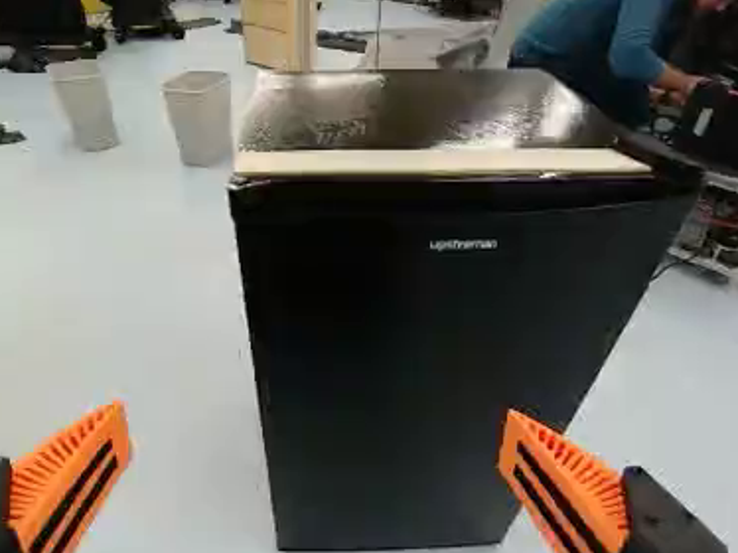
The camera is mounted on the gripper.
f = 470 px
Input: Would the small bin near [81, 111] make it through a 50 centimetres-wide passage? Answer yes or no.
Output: Yes
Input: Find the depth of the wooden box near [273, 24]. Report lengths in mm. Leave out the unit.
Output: 3320
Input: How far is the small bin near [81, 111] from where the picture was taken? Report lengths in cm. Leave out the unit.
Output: 229.4
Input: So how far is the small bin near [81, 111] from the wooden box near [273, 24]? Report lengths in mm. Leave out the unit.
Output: 1694
